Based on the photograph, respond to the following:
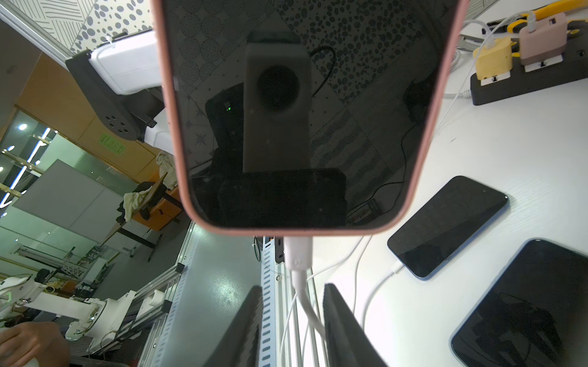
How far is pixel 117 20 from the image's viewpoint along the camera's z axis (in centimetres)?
52.1

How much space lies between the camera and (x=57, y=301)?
0.671m

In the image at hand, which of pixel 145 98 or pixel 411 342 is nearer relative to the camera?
pixel 411 342

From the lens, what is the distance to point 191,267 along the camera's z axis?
707 mm

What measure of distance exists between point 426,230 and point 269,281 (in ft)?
1.025

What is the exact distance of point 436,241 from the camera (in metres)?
0.280

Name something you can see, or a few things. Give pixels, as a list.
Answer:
- cable (301,276)
- plug (297,251)

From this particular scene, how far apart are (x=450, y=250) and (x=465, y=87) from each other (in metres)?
0.320

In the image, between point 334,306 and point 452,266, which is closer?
point 334,306

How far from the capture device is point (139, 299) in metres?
0.767

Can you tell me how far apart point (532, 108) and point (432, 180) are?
16.4 centimetres

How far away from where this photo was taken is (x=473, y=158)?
31.9cm

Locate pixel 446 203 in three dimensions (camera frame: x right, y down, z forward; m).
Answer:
(0.225, 0.032, 0.299)

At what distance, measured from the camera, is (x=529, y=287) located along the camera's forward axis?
204 millimetres

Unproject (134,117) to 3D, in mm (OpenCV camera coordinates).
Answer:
(-249, -92, 326)

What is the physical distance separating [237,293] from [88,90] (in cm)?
44.3

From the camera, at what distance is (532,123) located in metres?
0.294

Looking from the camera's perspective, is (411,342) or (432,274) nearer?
(411,342)
